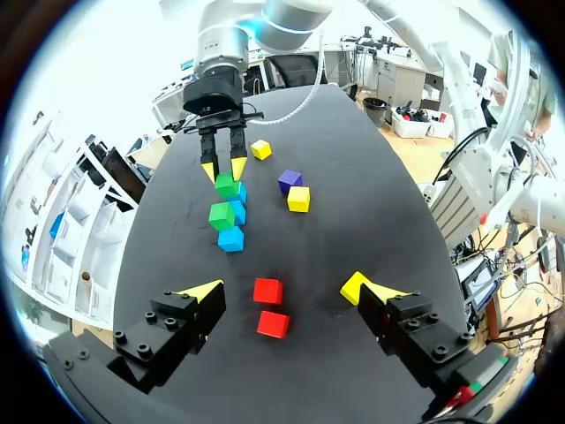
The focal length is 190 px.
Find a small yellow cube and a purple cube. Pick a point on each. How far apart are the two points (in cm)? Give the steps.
Small yellow cube: pixel (298, 194), depth ~ 29.2 cm
Purple cube: pixel (291, 178), depth ~ 31.2 cm
Difference in the image plane ~ 3.2 cm
Depth difference = 31.2 - 29.2 = 2.0 cm
Distance = sqrt(difference in the image plane**2 + depth difference**2) = sqrt(3.2**2 + 2.0**2) = 3.8 cm
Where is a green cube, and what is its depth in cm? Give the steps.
Location: (222, 214)
Opposite edges: (222, 203), (222, 230)
Span in the image = 230 - 203 = 27 px
Physical span ~ 3.9 cm
Depth = focal length * physical span / span in the image = 190 * 3.9 / 27 = 27.4 cm
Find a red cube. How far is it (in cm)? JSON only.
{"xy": [274, 324], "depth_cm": 19.3}
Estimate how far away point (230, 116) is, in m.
0.241
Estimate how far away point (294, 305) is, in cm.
23.0
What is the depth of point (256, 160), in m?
0.404
